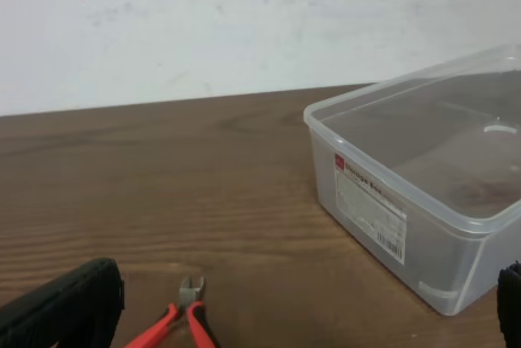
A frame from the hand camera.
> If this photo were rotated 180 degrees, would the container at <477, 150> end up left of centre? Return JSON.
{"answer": "yes"}
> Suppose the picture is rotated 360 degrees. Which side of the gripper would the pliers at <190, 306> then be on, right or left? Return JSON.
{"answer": "left"}
